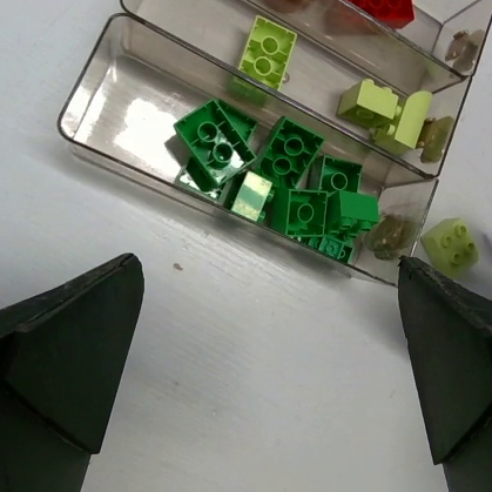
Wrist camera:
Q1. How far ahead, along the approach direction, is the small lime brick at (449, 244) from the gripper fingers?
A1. 0.134 metres.

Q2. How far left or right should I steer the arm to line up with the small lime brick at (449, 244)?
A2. About 0.136 metres to the right, I think.

